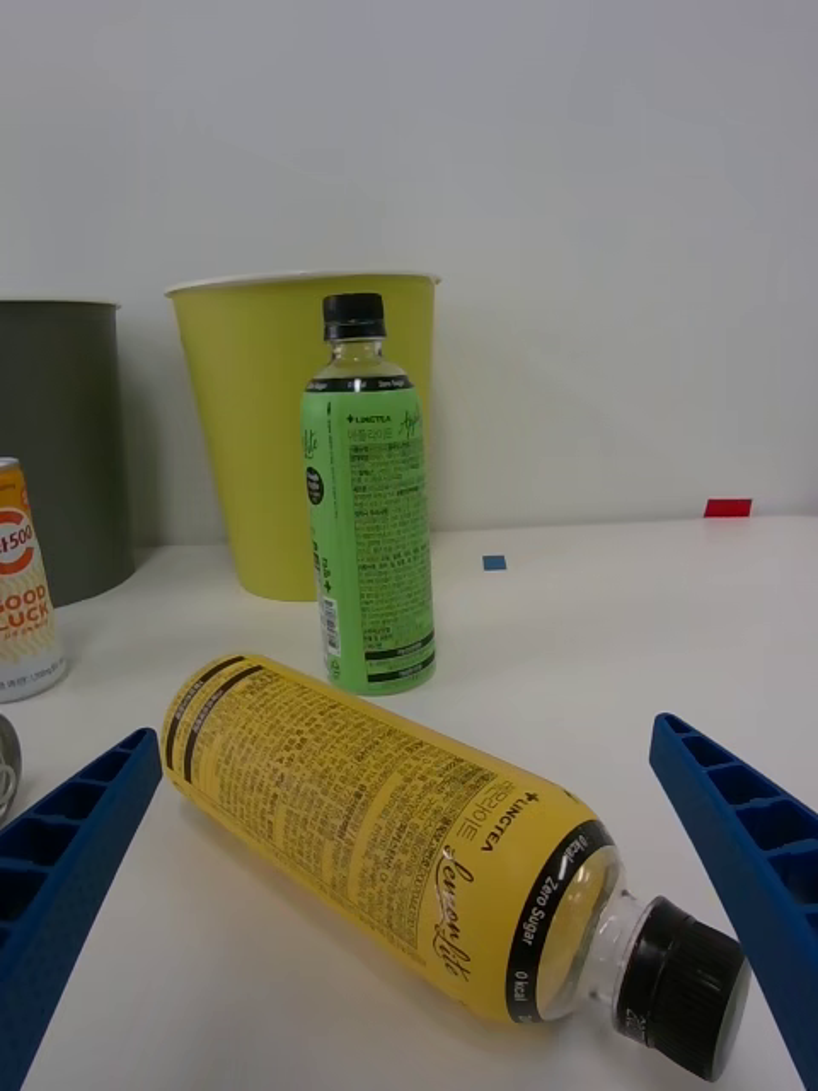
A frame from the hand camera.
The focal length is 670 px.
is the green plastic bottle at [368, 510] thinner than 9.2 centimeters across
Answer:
Yes.
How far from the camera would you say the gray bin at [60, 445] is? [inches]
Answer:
19.7 inches.
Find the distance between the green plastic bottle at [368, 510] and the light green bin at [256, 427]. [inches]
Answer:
6.7 inches.
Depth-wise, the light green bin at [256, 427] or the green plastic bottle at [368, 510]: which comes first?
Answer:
The green plastic bottle.
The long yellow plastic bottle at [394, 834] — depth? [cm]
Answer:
18.4 centimeters.
